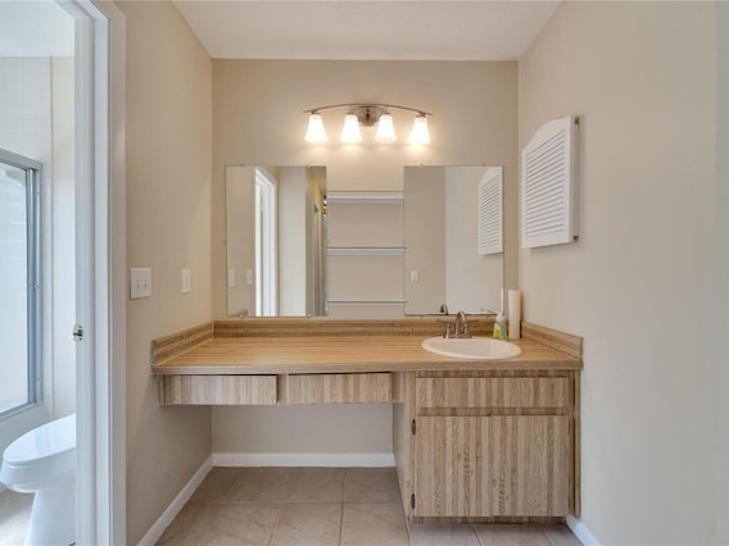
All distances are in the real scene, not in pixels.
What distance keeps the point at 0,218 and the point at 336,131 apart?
1.62m

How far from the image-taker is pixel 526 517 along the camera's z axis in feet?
5.53

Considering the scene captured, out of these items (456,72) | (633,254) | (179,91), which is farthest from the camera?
(456,72)

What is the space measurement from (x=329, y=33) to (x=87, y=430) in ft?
6.89

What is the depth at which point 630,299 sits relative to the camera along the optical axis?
1308 millimetres

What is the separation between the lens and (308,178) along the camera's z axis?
7.51 ft

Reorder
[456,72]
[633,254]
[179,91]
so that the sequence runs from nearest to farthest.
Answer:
[633,254], [179,91], [456,72]

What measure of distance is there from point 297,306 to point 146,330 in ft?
2.89

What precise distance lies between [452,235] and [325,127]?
3.32 ft

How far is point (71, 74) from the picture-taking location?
1.43 m

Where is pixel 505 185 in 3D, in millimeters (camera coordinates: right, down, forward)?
(853, -534, 2300)

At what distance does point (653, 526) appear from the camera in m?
1.22

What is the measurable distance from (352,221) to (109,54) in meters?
1.36

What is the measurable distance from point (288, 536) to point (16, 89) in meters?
2.19

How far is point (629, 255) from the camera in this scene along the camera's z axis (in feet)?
4.30

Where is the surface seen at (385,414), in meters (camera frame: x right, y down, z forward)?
(0.13, 0.87, 2.31)

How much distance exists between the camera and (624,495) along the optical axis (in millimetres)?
1359

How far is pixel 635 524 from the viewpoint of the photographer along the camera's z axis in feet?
4.27

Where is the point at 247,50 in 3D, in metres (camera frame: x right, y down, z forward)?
(-0.67, -1.27, 2.16)

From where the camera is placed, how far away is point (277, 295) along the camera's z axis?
230 centimetres

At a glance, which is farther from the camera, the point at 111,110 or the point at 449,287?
the point at 449,287

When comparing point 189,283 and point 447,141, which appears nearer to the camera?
point 189,283
